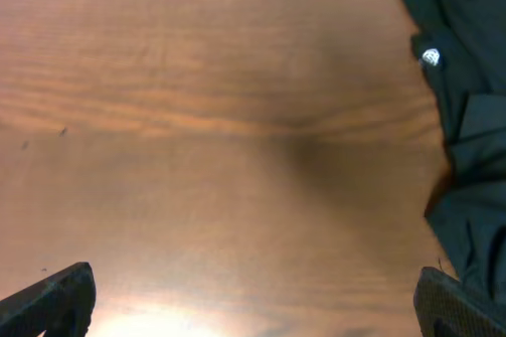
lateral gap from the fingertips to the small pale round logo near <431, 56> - Right by 7 in
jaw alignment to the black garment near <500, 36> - Right by 10 in and up by 2 in
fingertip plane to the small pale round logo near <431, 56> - 12 in
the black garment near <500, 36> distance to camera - 13 in
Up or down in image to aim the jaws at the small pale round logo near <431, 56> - Up
